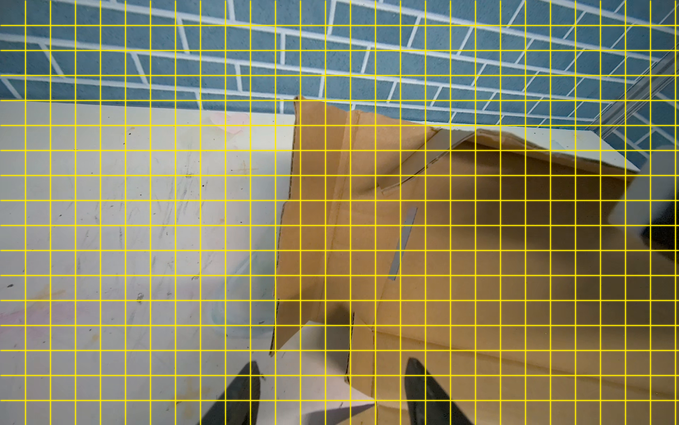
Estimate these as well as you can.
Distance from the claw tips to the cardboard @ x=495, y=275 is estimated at 6.2 inches.
